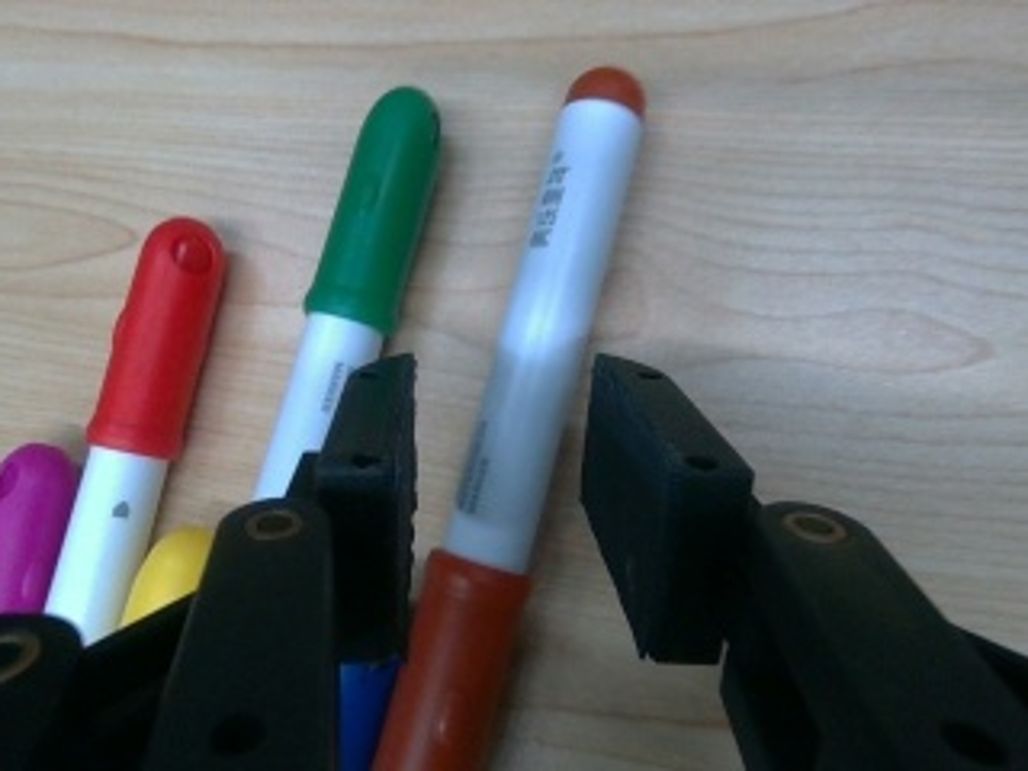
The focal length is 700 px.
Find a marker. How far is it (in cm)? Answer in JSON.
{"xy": [162, 335], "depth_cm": 13.2}
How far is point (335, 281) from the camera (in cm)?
12.4
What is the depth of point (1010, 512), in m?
0.11
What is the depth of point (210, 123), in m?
0.16
